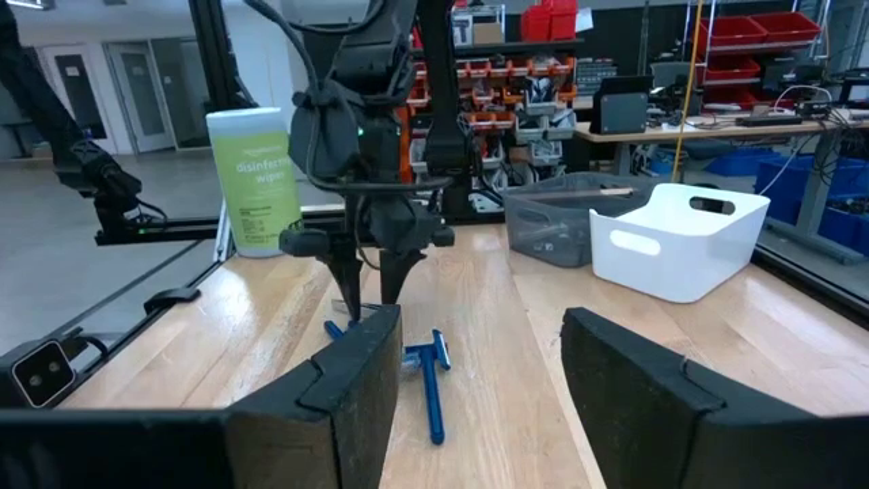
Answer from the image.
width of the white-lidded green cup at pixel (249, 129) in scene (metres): 0.097
